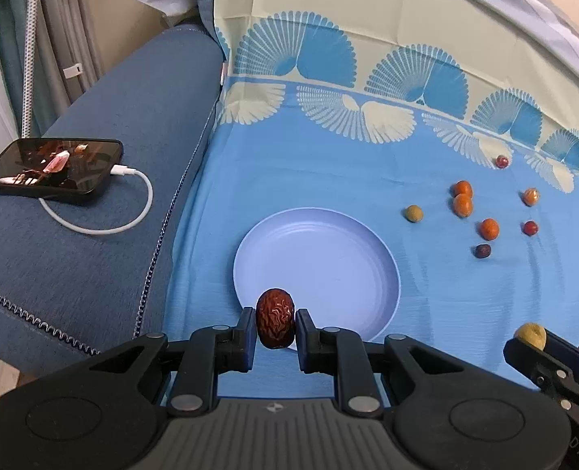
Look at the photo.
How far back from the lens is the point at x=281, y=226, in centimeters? 40 cm or so.
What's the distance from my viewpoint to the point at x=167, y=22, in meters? Somewhere near 0.54 m.
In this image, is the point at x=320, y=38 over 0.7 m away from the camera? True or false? False.
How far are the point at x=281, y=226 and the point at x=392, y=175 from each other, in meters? approx 0.24 m
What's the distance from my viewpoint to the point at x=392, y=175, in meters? Somewhere near 0.51 m.
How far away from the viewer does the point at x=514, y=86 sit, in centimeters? Its depth is about 55 cm.
